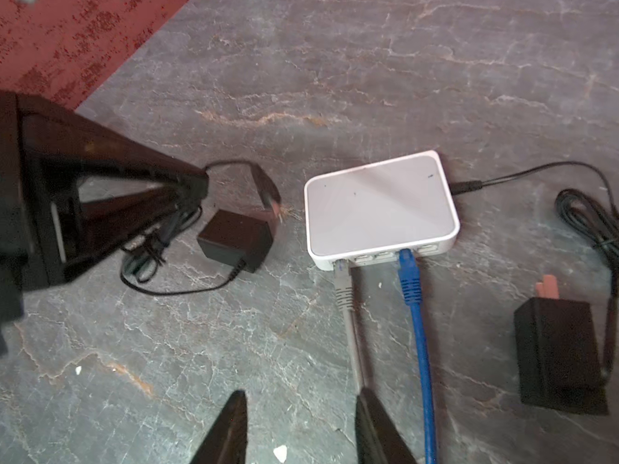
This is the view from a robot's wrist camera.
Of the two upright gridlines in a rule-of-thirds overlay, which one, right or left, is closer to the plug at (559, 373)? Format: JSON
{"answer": "right"}
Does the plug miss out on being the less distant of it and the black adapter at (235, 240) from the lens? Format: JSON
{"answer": "no"}
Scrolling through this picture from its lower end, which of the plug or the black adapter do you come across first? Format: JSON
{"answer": "the plug"}
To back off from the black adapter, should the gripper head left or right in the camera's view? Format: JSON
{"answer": "right"}
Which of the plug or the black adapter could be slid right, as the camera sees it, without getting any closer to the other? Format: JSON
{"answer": "the plug"}
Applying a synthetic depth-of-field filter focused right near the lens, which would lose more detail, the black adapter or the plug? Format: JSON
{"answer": "the black adapter"}
